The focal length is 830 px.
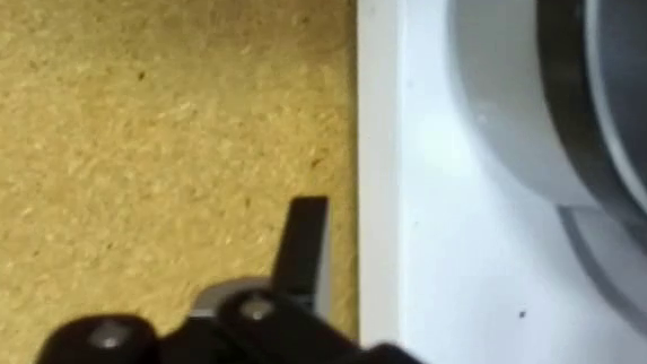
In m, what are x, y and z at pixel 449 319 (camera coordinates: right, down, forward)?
(0.041, 0.044, 0.269)

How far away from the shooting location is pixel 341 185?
30.0cm

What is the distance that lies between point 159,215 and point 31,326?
50 mm

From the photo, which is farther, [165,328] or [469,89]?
[165,328]

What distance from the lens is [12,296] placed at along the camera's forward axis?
10.44 inches

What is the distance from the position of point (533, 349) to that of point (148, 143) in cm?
14.7

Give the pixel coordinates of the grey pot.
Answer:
(513, 43)

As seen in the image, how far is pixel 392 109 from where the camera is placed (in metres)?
0.255

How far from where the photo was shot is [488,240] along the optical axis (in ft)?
0.891

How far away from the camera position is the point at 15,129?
0.257m

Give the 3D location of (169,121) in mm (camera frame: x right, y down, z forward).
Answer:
(-49, -20, 274)

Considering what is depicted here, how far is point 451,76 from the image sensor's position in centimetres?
25.7

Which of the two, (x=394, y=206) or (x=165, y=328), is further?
(x=165, y=328)

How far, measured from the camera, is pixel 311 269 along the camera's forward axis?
12.9 centimetres

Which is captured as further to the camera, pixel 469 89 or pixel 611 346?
pixel 611 346

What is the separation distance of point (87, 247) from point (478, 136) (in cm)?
12.8

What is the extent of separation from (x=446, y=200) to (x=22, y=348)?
138mm

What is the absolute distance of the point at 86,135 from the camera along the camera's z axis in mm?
265

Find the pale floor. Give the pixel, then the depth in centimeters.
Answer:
(462, 326), 27.1 centimeters
